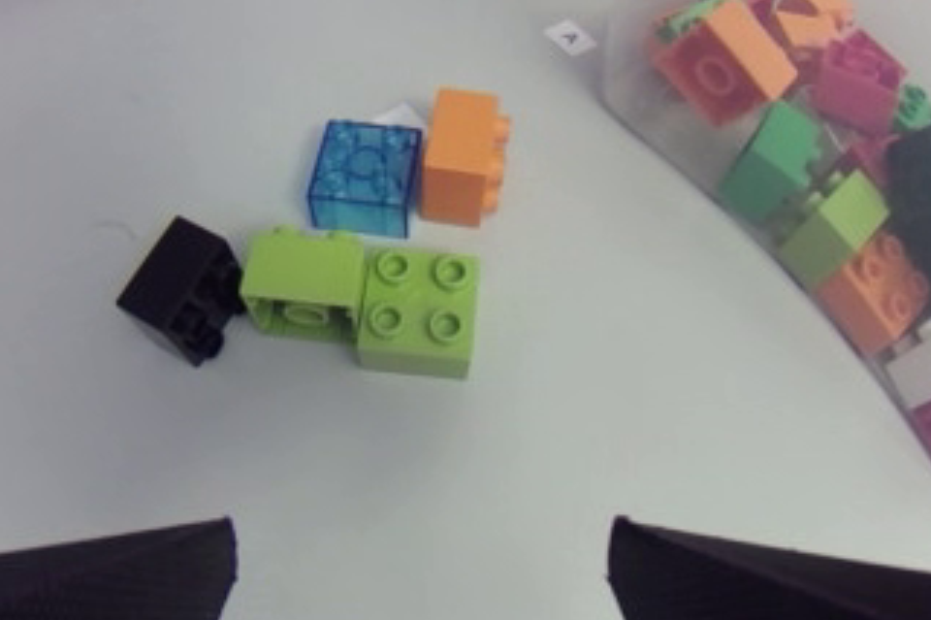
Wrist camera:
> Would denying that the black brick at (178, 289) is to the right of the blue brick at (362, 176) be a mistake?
no
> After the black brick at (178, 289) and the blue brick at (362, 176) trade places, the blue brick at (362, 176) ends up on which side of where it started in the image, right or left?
left
